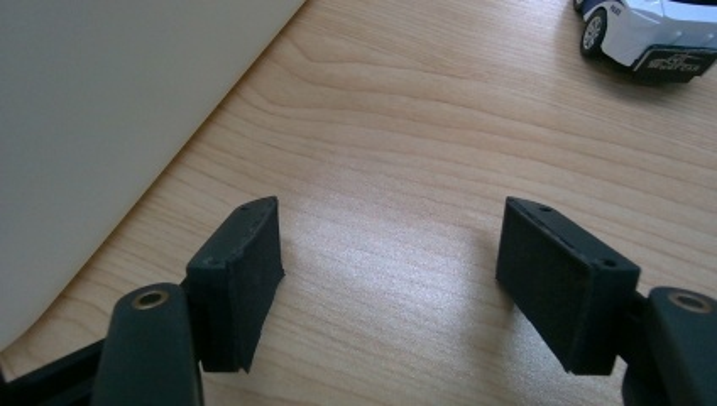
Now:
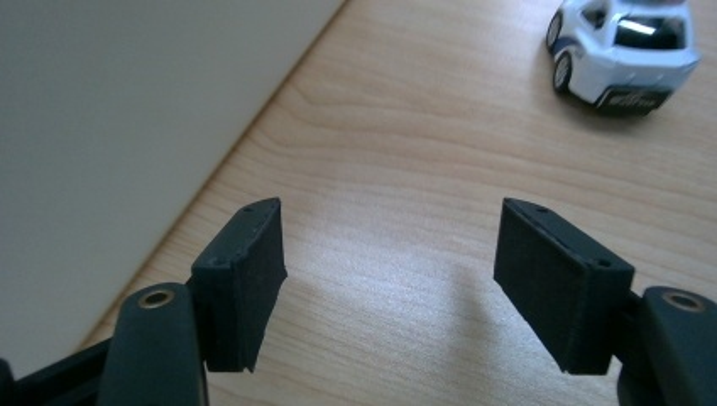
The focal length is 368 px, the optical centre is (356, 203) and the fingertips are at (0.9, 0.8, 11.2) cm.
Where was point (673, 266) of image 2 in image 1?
[713, 251]
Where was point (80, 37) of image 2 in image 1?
out of view
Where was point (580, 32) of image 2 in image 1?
out of view
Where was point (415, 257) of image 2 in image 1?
[423, 233]
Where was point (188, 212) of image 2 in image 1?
[166, 175]
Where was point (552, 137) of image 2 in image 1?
[578, 106]
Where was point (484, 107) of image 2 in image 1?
[503, 70]
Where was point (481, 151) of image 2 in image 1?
[499, 118]
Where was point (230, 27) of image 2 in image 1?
out of view
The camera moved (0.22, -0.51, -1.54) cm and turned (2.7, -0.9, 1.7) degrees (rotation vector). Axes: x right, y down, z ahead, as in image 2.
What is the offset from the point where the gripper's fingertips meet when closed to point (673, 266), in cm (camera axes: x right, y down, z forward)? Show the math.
In image 1: (713, 251)
Lens distortion: small
Corrected for the turn = (713, 251) rotated by (-2.7, 0.9, -1.7) degrees = (728, 259)
Shift in x = 728 - 673 = 55 px
Pixels from centre = 728 - 356 = 372 px
Depth = (focal length · move right - pixels from centre · move ahead) / shift = (368 · 0.22 - 372 · (-1.54)) / 55 = (80.96 - (-572.88)) / 55 = 653.84 / 55 = 11.9 cm
Right of the camera ≈ 10.4 cm
Down from the camera ≈ 2.0 cm
Offset = (right, down, depth) - fingertips = (10.4, 2.0, 11.9) - (0.9, 0.8, 11.2) = (9.5, 1.2, 0.7) cm
Between the fingers? no
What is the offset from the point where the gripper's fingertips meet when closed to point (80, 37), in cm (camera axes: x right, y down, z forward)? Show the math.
In image 1: out of view, so can't triangulate
Depth ≈ 8.5 cm
Right of the camera = (x - centre x) · depth / focal length = (80 - 356) · 8.5 / 368 = -6.4 cm
Down from the camera = (y - centre y) · depth / focal length = (37 - 203) · 8.5 / 368 = -3.8 cm
Offset = (right, down, depth) - fingertips = (-6.4, -3.8, 8.5) - (0.9, 0.8, 11.2) = (-7.3, -4.6, -2.7) cm
Between the fingers? no
